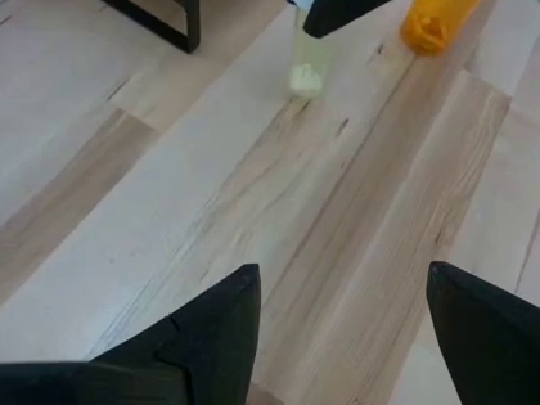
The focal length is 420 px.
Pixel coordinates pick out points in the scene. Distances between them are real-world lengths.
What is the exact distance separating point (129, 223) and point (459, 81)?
0.801ft

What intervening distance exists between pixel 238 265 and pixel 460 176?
0.502 ft

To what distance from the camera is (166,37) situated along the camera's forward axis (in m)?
0.271

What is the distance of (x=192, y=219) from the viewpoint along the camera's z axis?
222 millimetres

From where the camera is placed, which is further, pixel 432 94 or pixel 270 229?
pixel 432 94

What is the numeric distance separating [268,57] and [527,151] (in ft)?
0.625

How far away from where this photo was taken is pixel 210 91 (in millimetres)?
258

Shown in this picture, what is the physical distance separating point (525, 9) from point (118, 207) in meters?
0.365

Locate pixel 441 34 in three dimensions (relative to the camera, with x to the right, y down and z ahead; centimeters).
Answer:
(12.2, -11.9, 28.6)

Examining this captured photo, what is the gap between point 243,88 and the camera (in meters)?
0.263

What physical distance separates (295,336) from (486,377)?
13.6cm

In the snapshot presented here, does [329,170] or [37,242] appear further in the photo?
[329,170]

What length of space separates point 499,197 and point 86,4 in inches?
11.39

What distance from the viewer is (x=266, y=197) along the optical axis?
233 mm

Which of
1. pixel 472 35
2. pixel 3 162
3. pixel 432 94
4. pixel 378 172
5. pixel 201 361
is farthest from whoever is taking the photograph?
pixel 472 35

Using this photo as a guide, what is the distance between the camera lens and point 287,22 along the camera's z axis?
0.961ft

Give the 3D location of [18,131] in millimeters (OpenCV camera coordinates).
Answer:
(-131, -37, 230)

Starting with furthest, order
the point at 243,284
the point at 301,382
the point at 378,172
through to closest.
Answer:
the point at 378,172 → the point at 301,382 → the point at 243,284

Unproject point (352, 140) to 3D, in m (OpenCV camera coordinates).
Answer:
(0.052, -0.039, 0.258)

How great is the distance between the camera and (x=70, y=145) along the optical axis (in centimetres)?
23.0

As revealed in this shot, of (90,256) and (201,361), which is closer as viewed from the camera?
(201,361)

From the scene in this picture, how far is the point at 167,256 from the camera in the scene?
0.212 m

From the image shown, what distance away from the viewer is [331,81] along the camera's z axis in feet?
0.905
